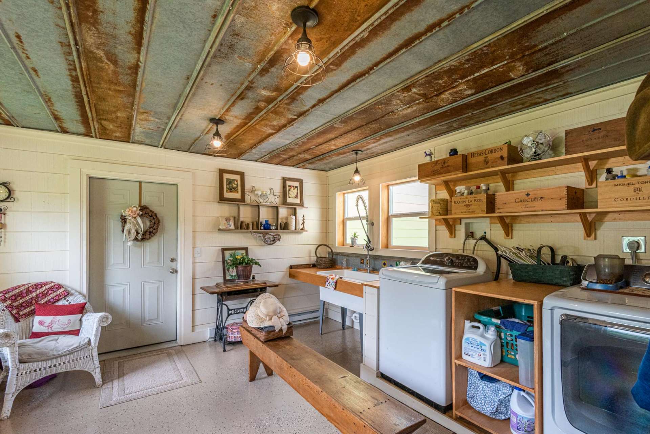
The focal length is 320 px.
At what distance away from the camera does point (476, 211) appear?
8.32ft

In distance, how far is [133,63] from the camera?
1.85 meters

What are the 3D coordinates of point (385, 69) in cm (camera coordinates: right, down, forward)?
(36, -88, 191)

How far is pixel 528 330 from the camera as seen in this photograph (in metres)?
1.91

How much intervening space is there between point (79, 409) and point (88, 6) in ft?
8.90

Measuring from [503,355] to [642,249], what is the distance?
1062 mm

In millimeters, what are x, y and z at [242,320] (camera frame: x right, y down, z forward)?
(-1059, 1319, 4078)

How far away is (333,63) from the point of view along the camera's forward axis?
1.83 meters

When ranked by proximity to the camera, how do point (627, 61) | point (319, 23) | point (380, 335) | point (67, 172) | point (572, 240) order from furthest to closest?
1. point (67, 172)
2. point (380, 335)
3. point (572, 240)
4. point (627, 61)
5. point (319, 23)

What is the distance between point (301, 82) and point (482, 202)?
1638mm

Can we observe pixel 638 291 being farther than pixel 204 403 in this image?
No

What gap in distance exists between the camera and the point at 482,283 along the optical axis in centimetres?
241

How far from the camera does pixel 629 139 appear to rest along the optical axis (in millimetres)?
775

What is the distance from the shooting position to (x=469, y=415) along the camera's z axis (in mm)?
2111

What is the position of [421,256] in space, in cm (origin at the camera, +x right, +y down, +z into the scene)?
(101, 41, 333)

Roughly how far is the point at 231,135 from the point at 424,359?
2607 mm

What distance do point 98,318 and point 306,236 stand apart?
2.65 meters

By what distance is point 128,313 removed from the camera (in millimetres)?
3529

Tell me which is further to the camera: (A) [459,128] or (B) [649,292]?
(A) [459,128]

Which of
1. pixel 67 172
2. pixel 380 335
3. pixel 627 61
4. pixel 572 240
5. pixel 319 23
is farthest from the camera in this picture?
pixel 67 172

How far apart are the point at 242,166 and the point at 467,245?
9.42 feet

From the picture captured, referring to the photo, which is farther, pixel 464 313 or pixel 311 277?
pixel 311 277

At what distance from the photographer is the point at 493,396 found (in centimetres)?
206
